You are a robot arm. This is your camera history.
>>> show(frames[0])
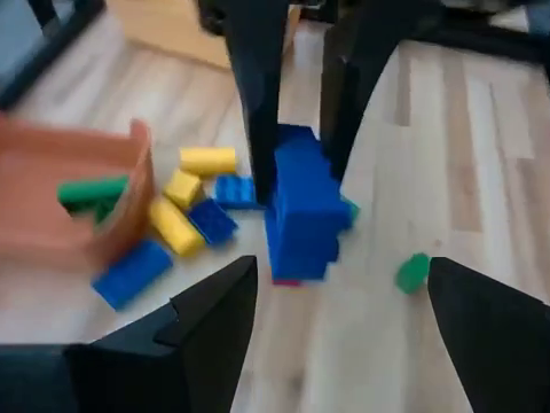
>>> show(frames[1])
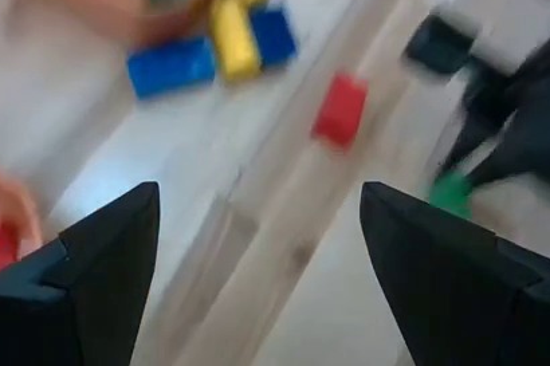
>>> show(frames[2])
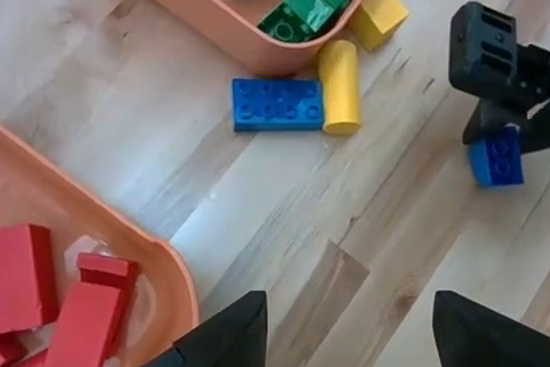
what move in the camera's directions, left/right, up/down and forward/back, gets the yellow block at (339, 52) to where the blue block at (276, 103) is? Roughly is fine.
left by 0.04 m / down by 0.04 m / back by 0.01 m
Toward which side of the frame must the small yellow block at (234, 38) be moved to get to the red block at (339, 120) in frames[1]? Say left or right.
right
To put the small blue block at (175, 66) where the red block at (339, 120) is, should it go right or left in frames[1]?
right
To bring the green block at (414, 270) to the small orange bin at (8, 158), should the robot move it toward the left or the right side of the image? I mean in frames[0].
left
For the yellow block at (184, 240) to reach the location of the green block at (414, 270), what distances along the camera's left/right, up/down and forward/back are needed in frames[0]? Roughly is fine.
right by 0.22 m / down by 0.03 m / forward by 0.01 m
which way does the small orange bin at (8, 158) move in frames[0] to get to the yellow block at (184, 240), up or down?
down
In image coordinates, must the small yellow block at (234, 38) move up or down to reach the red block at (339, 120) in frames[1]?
down
